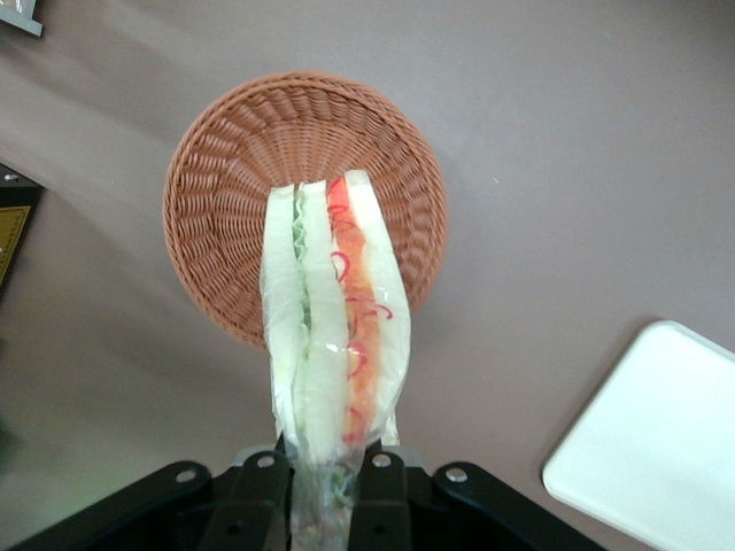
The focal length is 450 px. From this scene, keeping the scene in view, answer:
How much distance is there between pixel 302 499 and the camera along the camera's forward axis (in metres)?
0.121

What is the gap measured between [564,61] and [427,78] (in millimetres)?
145

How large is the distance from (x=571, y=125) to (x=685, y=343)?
0.969 feet

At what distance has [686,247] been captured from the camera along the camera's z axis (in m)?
0.508

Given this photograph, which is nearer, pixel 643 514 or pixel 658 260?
pixel 658 260

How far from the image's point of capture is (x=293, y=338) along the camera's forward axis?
0.485ft

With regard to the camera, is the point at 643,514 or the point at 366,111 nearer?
the point at 366,111

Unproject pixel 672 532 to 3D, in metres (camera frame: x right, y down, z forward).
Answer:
(0.400, 0.332, 0.588)

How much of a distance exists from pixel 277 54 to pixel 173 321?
331 mm

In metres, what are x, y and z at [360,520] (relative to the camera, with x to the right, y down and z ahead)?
(-0.002, 0.047, 0.087)

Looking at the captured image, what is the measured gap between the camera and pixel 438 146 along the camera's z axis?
1.603ft

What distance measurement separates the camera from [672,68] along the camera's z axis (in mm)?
466

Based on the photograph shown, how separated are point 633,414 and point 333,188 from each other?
534 mm

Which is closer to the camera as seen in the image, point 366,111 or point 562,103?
point 366,111

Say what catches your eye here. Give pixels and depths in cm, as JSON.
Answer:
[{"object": "tray", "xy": [655, 448], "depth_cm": 56.2}]

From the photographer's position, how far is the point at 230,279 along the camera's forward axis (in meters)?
0.510

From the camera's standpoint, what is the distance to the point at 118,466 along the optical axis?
0.589 meters

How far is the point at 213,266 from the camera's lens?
501mm
